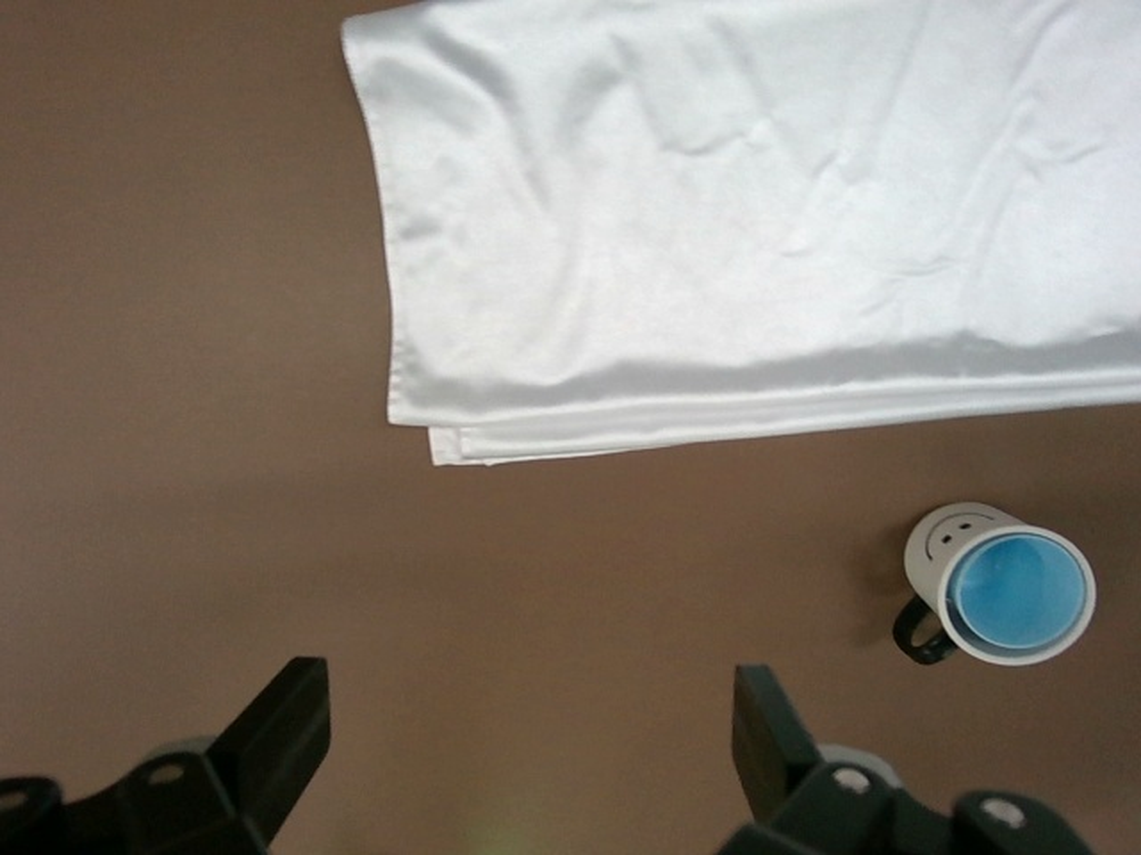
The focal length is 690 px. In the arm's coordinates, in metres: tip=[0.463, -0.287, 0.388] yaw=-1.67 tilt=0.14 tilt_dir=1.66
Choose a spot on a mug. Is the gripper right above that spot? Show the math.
Mug: at (1008, 586)
Spot straight below the gripper: (631, 456)
Gap right in the picture ≈ 0.259 m
Gap up in the picture ≈ -0.081 m
Picture right, in the arm's axes = (cos(yaw), sin(yaw)) = (cos(-1.67), sin(-1.67)) = (-0.099, -0.995)
Picture up, in the arm's axes = (-sin(yaw), cos(yaw)) = (0.995, -0.099)
Move = gap right * picture right + gap up * picture up = 0.259 * (-0.099, -0.995) + (-0.081) * (0.995, -0.099) = (-0.106, -0.250) m
New position = tip + move = (0.463, -0.287) + (-0.106, -0.250) = (0.357, -0.537) m
Length of the move = sqrt((-0.106)^2 + (-0.250)^2) = 0.272 m
Lined up (within 0.02 m)? 0.272 >= 0.02, so no
